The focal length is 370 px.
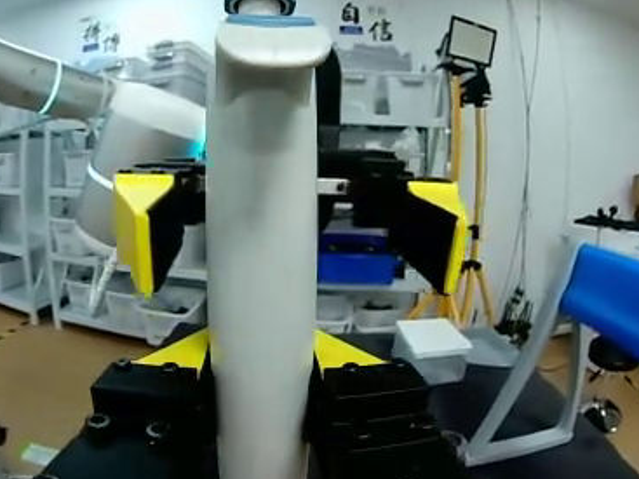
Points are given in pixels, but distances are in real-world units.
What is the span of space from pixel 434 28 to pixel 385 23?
355mm

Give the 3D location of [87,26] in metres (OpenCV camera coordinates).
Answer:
(-1.790, -1.661, 2.113)

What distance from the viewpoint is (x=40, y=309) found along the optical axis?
7.106ft

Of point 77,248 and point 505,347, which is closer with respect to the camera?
point 505,347

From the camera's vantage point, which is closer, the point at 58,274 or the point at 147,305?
the point at 147,305

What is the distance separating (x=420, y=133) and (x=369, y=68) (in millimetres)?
538

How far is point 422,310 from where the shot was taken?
1892 millimetres

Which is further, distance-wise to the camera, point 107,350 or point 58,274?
point 58,274

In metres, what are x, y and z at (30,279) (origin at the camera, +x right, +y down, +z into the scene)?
(-1.910, 0.334, 1.904)

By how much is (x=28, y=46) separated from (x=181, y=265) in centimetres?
252.1

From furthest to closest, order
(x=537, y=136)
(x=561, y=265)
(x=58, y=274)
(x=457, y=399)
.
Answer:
(x=537, y=136)
(x=58, y=274)
(x=457, y=399)
(x=561, y=265)

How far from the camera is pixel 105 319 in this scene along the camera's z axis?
198.9cm

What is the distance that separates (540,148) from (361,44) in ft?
4.942

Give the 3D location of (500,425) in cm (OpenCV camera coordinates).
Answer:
(26.0, 26.3, 42.1)

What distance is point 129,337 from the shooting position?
207.6cm

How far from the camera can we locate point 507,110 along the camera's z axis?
7.391ft

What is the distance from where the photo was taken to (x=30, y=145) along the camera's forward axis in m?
1.936

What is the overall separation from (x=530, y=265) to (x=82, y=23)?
396.2cm

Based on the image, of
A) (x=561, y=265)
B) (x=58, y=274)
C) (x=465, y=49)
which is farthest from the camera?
(x=58, y=274)

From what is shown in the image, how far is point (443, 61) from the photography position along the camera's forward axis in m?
1.522

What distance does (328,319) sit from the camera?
199.9 cm

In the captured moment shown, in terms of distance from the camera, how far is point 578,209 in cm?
237.6

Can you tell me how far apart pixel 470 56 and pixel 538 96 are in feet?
3.880
